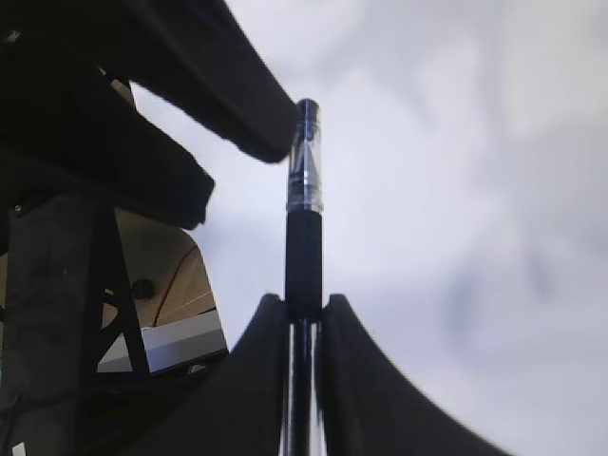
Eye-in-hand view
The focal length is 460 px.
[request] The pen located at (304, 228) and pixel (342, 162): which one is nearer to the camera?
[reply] The pen located at (304, 228)
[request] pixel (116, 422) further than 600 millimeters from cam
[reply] No
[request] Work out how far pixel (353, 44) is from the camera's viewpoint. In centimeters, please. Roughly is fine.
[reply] 37 centimeters
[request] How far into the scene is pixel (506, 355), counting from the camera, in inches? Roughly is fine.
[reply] 11 inches
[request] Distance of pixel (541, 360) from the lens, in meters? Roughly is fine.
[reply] 0.27 meters
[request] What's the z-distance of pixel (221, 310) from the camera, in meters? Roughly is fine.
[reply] 0.38 meters
